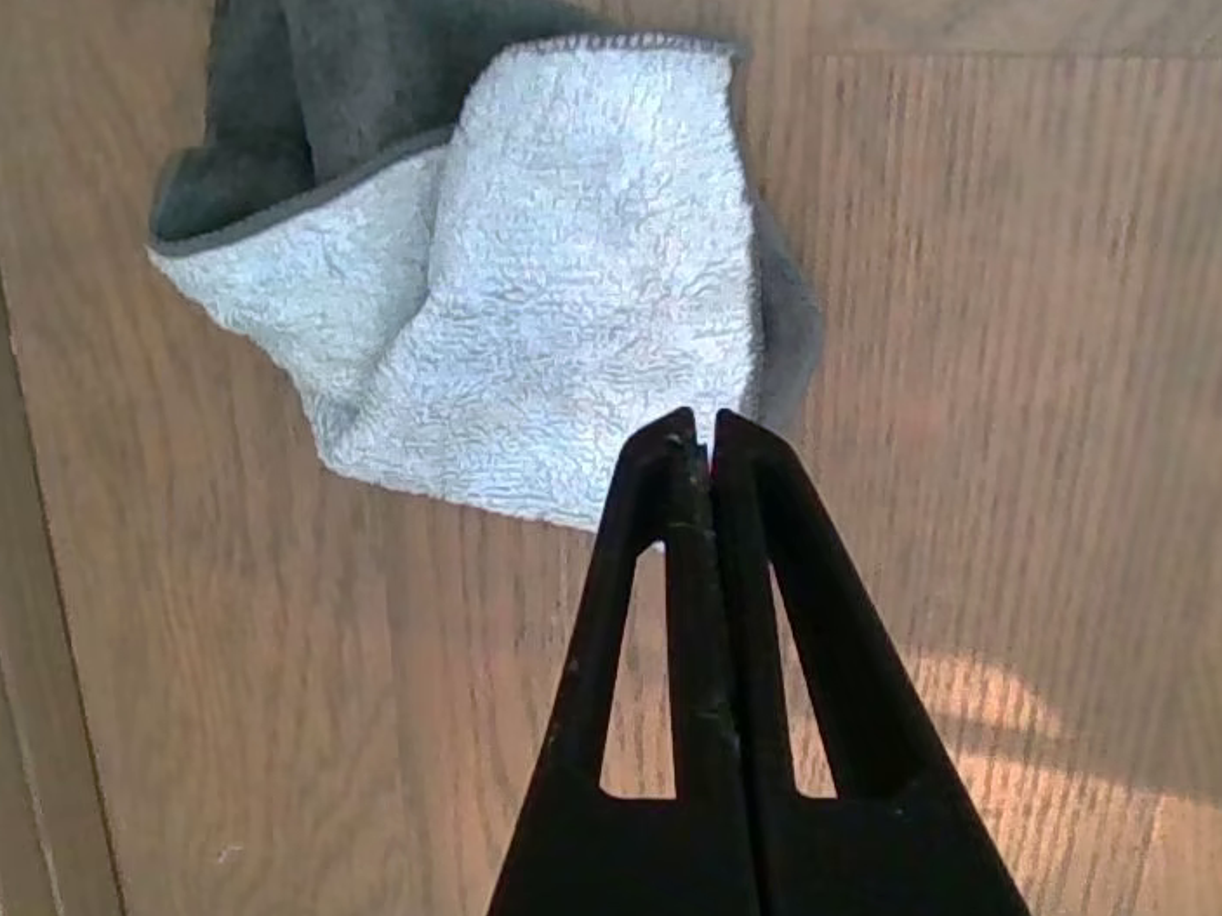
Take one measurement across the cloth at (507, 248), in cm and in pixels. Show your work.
Real span ≈ 17.5 cm
Edges: (205, 127), (810, 370)
Span in the image = sqrt((810 - 205)^2 + (370 - 127)^2) = 652 px
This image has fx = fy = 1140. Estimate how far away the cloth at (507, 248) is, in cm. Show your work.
Distance from the camera = focal length * real span / span in the image = 1140 * 17.5 / 652 = 30.6 cm
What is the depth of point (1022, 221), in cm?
29.8
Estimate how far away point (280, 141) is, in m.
0.297
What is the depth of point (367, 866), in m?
0.407
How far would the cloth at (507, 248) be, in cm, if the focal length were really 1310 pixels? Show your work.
Distance from the camera = focal length * real span / span in the image = 1310 * 17.5 / 652 = 35.2 cm
